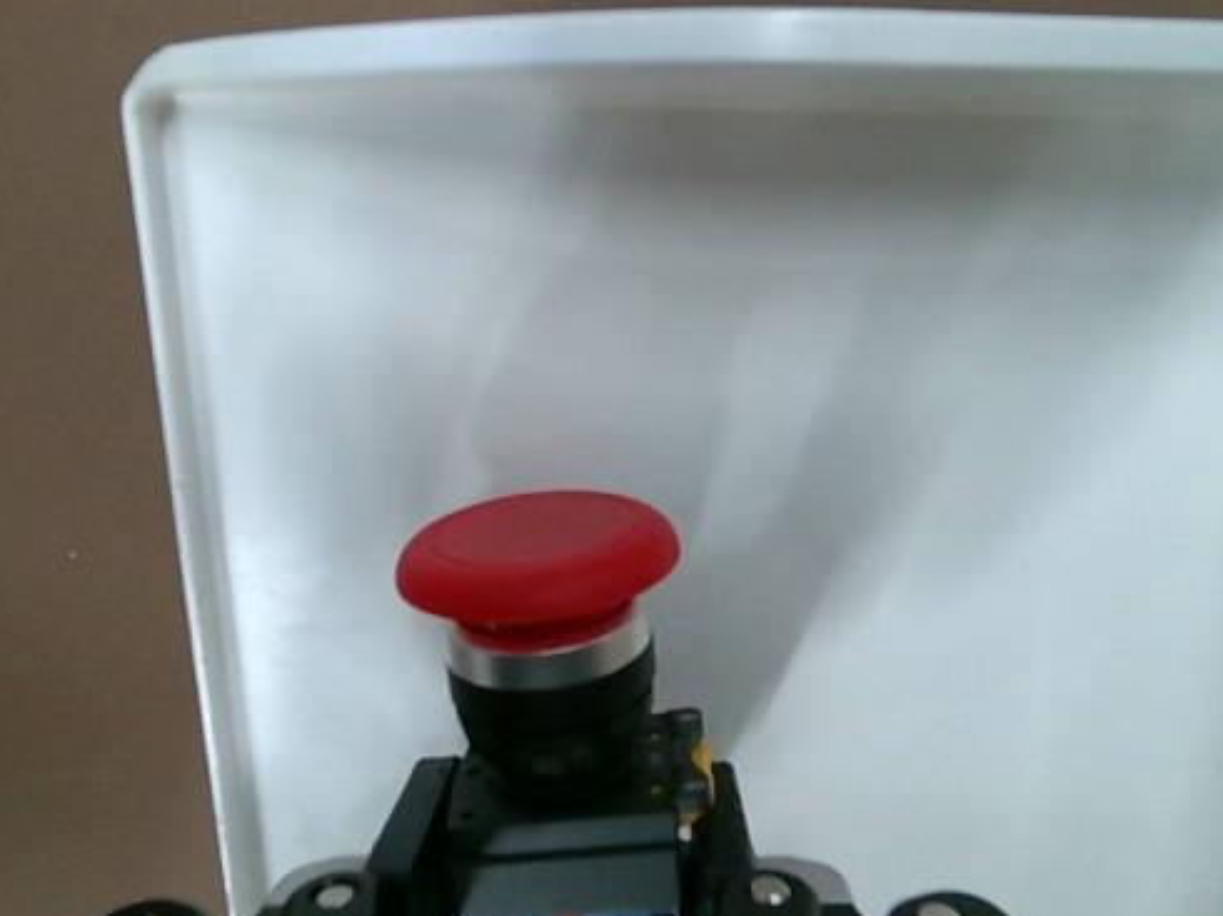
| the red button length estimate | 3.8 cm |
